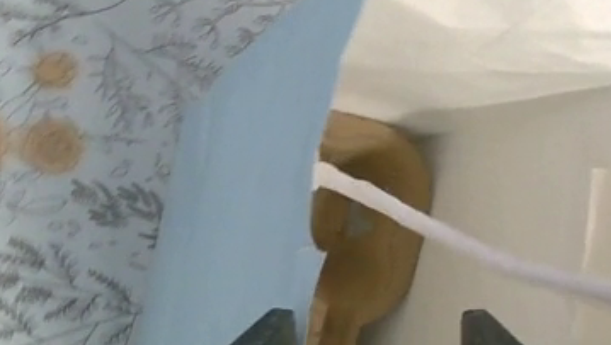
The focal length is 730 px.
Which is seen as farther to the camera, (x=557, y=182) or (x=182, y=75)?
(x=182, y=75)

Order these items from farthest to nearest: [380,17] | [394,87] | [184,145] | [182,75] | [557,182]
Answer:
1. [182,75]
2. [184,145]
3. [394,87]
4. [557,182]
5. [380,17]

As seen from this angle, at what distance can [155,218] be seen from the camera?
16.02 inches

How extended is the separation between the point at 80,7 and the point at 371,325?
0.226 m

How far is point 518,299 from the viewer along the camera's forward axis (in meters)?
0.277

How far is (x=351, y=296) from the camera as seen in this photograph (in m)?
0.361

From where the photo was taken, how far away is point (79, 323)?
38.8 cm

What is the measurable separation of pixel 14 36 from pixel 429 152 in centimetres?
21.7

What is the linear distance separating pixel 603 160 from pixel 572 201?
0.059 ft

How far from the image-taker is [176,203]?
366 millimetres

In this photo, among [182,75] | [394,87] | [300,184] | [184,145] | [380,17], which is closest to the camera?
[300,184]

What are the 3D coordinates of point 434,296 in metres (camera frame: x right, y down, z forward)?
(0.062, 0.059, 0.340)

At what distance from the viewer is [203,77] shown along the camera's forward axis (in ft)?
1.388

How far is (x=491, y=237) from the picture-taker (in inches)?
11.63

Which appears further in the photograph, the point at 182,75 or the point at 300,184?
the point at 182,75

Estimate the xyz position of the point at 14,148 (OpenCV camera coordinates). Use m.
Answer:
(-0.144, -0.011, 0.386)

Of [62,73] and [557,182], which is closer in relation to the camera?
[557,182]

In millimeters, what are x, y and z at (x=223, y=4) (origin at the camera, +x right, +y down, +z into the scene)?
(-45, -95, 432)

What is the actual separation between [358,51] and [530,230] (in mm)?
92

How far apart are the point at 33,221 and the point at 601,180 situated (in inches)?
11.00

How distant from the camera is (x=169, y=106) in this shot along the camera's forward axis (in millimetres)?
415

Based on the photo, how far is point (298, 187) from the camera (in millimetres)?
174

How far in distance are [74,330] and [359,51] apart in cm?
22.3
